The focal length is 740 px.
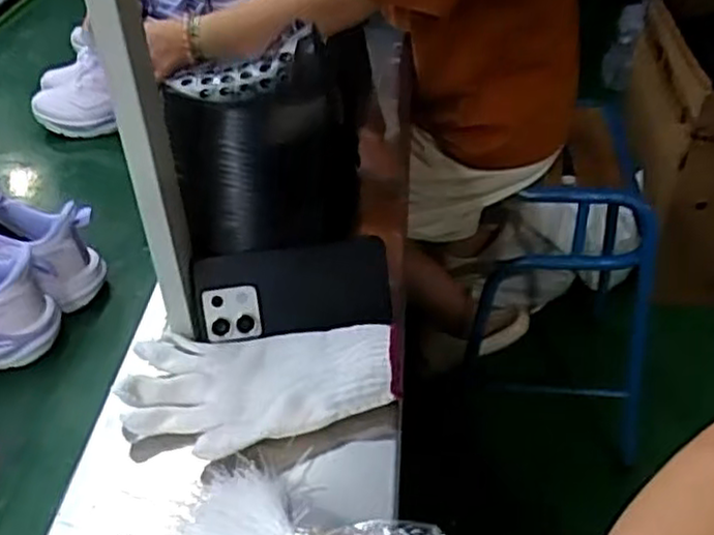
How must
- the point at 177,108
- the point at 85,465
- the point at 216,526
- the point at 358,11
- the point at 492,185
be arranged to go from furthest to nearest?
the point at 492,185 > the point at 358,11 > the point at 177,108 > the point at 85,465 > the point at 216,526

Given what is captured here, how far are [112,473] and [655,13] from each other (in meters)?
1.782

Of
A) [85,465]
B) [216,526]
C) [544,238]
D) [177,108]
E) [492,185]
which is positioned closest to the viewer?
[216,526]

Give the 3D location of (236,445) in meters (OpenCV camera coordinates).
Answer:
(-0.086, 0.126, 0.513)

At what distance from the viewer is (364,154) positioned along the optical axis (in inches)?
47.53

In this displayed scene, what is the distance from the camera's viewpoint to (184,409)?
1.813 feet

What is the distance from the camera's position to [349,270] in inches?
24.60

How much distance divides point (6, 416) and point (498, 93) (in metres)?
0.741

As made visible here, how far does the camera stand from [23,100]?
115.6cm

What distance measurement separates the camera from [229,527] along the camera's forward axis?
460 millimetres

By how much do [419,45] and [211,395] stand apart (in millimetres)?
596

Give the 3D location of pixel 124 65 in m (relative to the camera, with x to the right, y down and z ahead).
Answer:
(-0.151, -0.131, 0.474)

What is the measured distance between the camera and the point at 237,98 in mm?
587

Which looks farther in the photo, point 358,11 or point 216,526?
point 358,11

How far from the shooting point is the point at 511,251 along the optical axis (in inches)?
60.94

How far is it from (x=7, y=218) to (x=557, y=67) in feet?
2.435

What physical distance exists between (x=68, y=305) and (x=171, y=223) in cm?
20.5

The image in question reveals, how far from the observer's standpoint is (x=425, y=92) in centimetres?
106.2

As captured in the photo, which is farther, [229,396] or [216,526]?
[229,396]

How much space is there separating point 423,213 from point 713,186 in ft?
2.196

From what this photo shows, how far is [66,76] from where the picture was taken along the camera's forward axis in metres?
1.073

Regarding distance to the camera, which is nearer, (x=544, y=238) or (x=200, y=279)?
(x=200, y=279)

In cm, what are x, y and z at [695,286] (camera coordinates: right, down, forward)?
(71.2, 4.1, 164.2)
